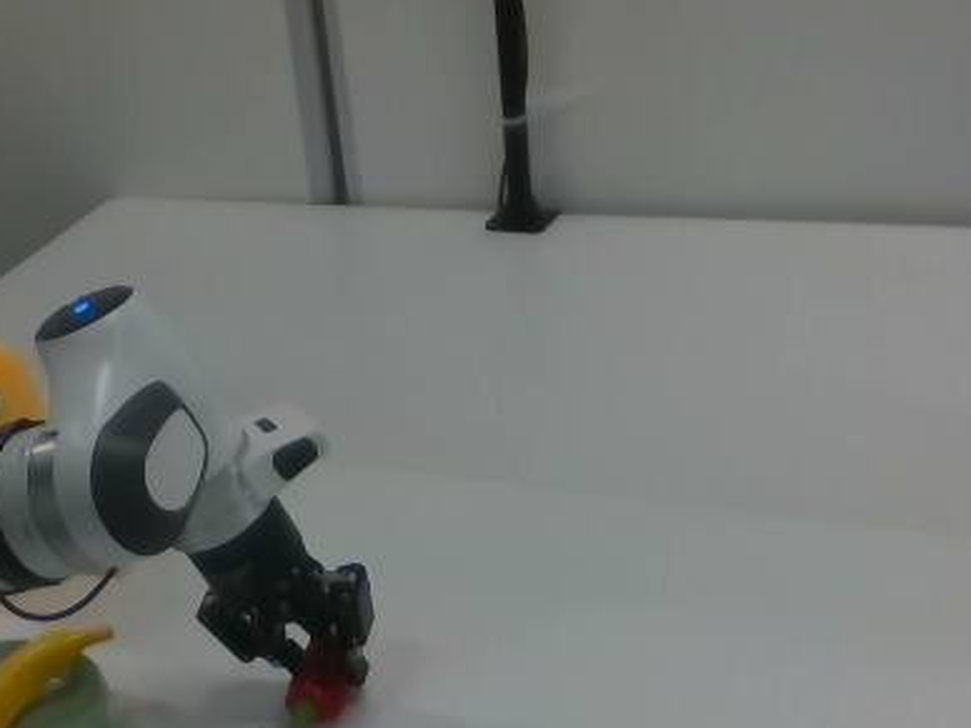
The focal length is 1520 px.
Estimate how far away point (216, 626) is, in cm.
111.4
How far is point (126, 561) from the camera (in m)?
0.906
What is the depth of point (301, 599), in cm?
106.7
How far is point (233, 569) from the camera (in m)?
1.025
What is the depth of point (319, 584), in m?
1.057
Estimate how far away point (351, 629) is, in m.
1.074
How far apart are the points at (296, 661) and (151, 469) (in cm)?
29.2
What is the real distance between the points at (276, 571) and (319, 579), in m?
0.038
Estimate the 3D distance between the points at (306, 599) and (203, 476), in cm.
13.8
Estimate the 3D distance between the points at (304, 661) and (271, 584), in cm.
12.4
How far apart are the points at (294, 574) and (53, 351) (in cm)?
24.1
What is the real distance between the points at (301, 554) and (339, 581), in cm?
3.2
